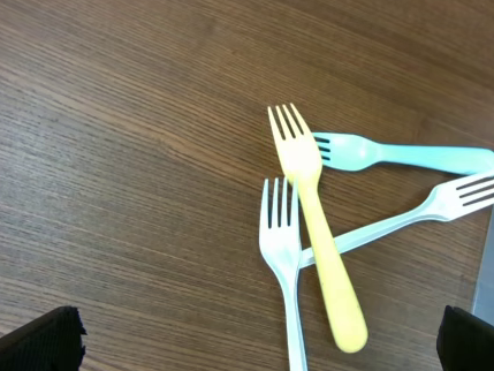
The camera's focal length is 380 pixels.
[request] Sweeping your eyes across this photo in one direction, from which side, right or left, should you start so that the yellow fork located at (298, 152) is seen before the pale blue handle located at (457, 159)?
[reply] left
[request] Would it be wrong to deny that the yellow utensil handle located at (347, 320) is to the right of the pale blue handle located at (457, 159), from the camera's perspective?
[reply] no
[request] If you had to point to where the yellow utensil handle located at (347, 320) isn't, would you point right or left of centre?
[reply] left
